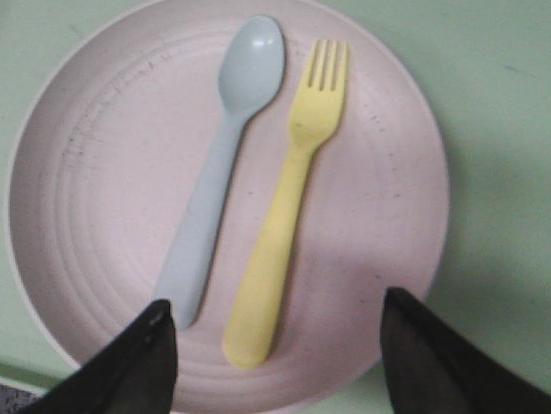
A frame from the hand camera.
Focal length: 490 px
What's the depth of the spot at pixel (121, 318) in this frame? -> The camera is separated from the spot at pixel (121, 318) by 227mm.
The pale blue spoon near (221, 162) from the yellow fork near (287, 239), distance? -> Taking depth into account, the pale blue spoon near (221, 162) and the yellow fork near (287, 239) are 50mm apart.
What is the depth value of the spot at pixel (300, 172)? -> From the look of it, the spot at pixel (300, 172) is 236mm from the camera.
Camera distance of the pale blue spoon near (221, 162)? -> From the viewpoint of this photo, the pale blue spoon near (221, 162) is 243mm away.
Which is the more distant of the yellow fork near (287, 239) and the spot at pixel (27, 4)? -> Measured from the camera, the farther of the yellow fork near (287, 239) and the spot at pixel (27, 4) is the spot at pixel (27, 4).
